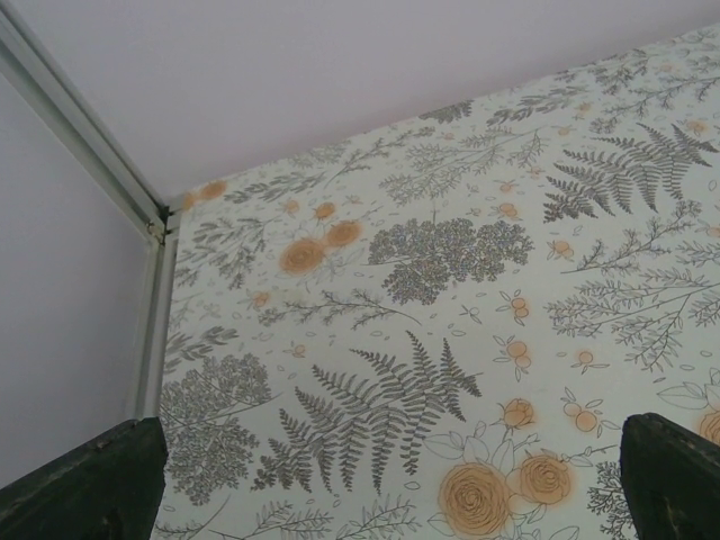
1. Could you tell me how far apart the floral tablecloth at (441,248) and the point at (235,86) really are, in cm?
26cm
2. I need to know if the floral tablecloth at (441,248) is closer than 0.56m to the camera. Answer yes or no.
yes
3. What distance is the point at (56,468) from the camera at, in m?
0.07m
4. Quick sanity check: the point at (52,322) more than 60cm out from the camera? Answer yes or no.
no
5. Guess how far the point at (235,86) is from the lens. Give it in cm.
48cm
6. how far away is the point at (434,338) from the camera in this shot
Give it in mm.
340mm
